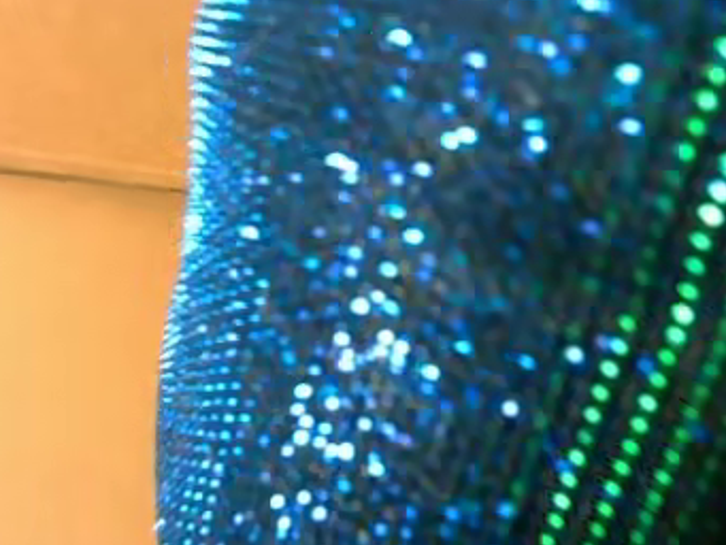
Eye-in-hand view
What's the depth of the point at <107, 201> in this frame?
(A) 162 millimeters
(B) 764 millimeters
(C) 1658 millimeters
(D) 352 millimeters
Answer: B
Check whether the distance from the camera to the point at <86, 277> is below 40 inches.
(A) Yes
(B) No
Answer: A
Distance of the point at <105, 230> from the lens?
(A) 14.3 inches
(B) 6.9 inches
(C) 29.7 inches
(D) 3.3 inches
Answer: C
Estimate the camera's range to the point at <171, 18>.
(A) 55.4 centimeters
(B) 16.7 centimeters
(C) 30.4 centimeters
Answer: A
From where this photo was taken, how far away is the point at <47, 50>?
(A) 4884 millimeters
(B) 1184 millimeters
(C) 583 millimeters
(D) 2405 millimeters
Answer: C
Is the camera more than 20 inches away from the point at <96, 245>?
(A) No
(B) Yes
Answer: B
